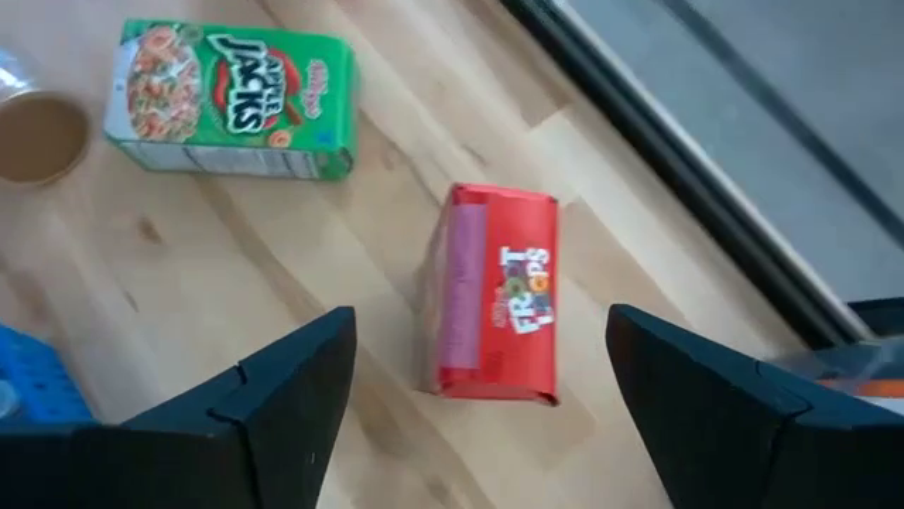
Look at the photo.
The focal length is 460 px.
[request] what's the forward distance to the blue basket at (51, 403) from the fingertips along the gripper's axis
[reply] 7.1 centimetres
[request] Looking at the image, how far left or right of the fingertips is the blue basket at (51, 403)?
[reply] left by 19.0 centimetres
